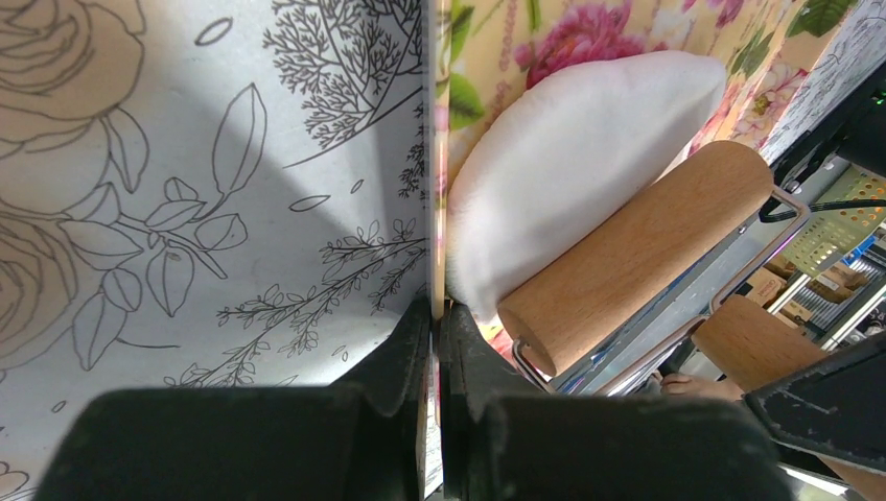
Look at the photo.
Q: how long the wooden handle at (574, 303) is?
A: 10.6 cm.
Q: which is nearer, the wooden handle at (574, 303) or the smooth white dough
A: The smooth white dough.
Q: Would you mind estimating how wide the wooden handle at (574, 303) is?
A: 3.0 cm.
